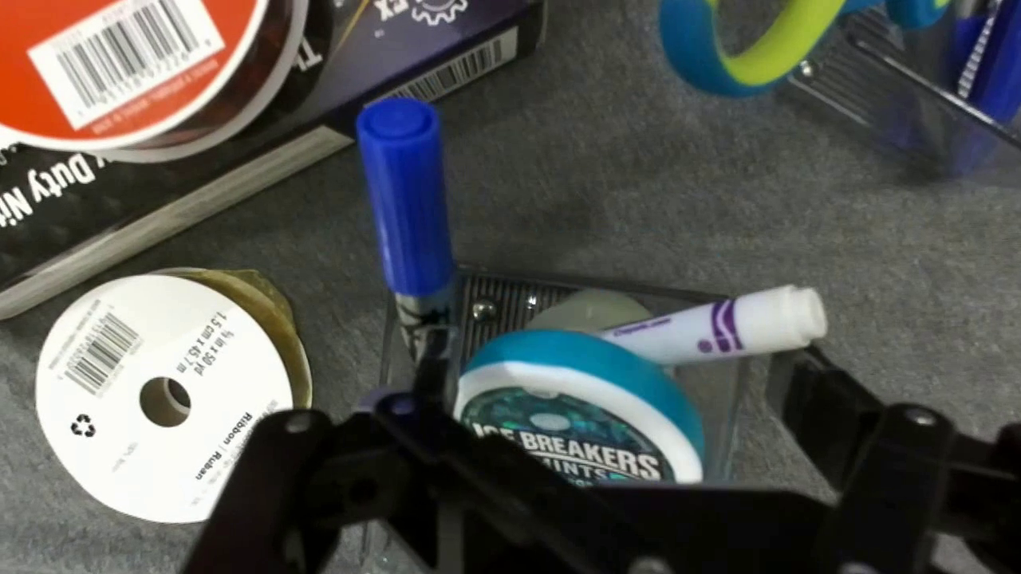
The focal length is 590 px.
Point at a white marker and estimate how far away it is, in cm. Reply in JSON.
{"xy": [701, 330], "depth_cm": 14.6}
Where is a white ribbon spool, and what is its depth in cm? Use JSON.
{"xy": [120, 399], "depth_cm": 22.5}
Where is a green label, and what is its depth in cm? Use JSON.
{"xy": [558, 422], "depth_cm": 15.3}
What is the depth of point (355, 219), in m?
0.23
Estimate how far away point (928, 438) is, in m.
0.11
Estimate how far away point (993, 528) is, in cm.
11.4
